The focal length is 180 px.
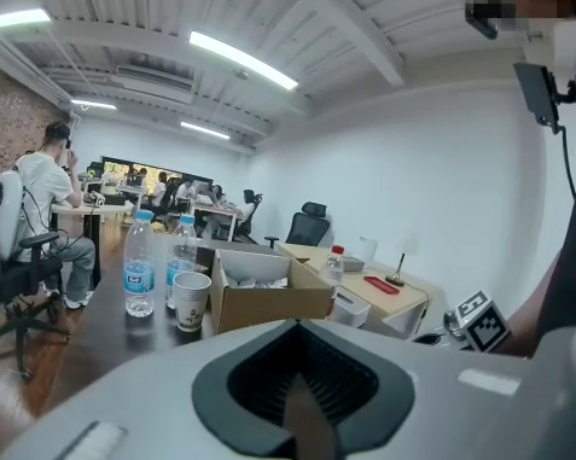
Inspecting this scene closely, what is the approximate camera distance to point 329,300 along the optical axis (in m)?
0.411

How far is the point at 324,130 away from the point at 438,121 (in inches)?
62.28

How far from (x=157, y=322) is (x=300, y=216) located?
2.063m

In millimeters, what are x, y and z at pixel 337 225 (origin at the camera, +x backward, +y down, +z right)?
(-2107, -59, 583)

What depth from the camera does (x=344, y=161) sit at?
210.1 centimetres

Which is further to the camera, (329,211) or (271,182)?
(271,182)

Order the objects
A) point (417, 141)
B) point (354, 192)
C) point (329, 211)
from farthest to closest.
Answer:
point (329, 211) → point (354, 192) → point (417, 141)

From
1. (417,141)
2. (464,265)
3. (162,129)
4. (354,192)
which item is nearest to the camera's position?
(464,265)

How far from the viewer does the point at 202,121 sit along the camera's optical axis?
12.331ft

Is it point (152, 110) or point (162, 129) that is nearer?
point (152, 110)

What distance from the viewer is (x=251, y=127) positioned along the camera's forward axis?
3721mm

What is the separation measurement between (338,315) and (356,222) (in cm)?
156.6

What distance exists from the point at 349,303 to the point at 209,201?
2.965 meters

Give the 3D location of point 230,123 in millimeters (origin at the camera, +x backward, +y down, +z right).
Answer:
(-4009, -2569, -1421)

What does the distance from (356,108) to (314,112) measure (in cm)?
85.5

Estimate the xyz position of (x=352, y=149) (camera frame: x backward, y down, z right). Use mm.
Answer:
(-2021, -981, 760)

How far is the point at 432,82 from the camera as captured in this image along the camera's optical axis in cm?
115.3

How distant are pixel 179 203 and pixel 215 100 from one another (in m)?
2.316

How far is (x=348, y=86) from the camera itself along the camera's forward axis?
2.065 meters

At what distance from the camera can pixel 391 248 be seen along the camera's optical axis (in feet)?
5.000

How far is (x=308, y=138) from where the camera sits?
9.031 ft

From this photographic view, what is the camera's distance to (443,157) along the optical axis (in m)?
1.174

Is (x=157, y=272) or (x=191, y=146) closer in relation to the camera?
(x=157, y=272)
